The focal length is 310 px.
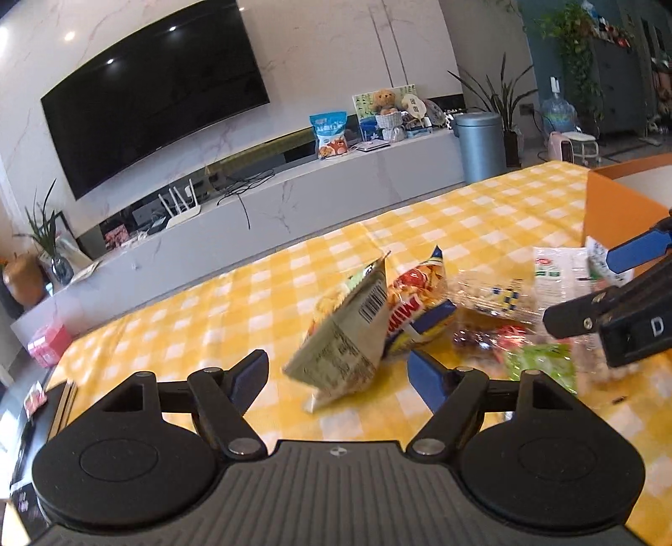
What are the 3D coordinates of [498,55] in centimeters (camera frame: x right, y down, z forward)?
(107.5, -149.9, 145.4)

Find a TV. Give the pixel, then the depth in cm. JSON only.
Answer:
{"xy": [156, 93], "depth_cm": 117.2}

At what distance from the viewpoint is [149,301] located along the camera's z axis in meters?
1.521

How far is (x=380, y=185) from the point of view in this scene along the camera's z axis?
1.525 m

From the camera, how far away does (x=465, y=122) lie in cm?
129.1

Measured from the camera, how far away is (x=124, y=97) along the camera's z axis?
1126mm

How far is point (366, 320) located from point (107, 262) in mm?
1748

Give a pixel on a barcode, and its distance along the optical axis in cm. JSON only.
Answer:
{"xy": [373, 303], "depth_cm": 20.1}

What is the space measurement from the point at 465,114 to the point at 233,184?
1.303m

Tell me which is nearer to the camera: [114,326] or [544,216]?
[544,216]

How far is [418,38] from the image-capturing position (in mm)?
1356

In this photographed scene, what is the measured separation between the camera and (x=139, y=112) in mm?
1197

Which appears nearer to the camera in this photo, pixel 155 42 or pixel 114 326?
pixel 114 326

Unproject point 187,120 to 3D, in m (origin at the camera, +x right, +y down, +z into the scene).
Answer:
(-0.751, -0.812, 1.295)

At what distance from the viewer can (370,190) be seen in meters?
1.530

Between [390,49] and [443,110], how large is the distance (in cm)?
49.2

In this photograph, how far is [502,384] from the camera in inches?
3.41

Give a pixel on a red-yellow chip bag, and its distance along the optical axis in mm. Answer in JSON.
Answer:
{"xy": [414, 303], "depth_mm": 225}

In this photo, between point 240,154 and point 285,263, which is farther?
point 240,154

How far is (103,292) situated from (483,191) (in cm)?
188.6
